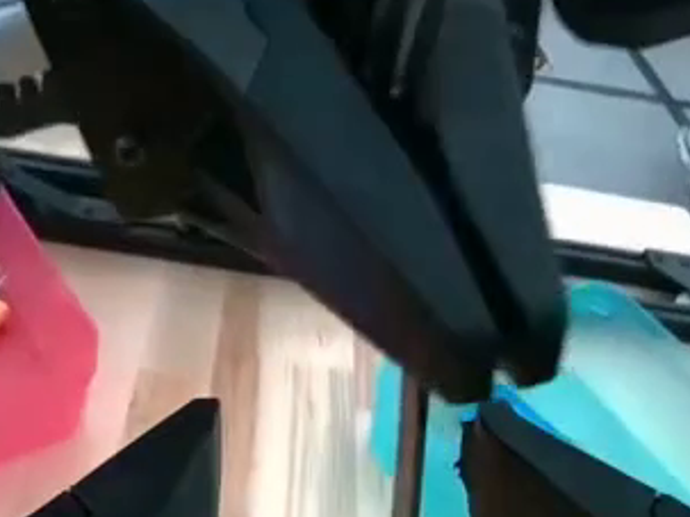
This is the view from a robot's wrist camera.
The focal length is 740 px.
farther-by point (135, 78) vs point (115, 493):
3.4 cm
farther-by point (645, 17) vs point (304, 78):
6.9 cm
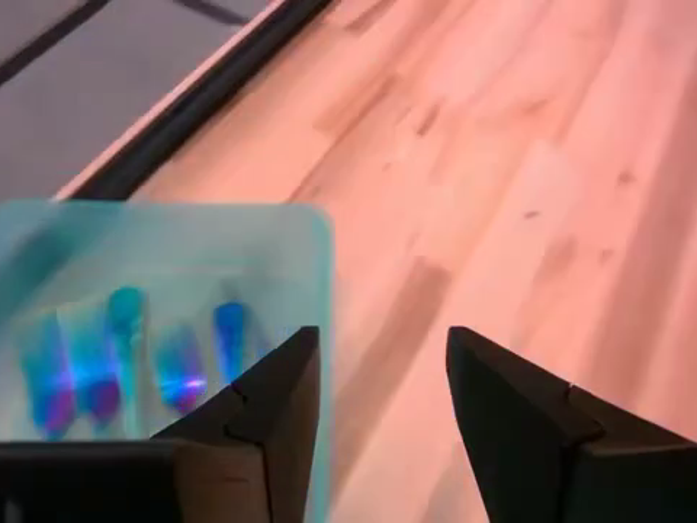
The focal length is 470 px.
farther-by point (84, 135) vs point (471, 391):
136.8 cm
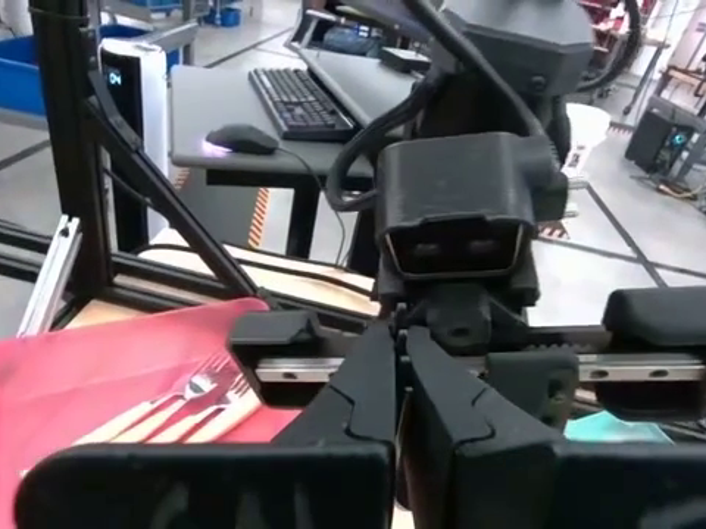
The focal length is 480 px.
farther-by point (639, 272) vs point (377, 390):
289.4 cm
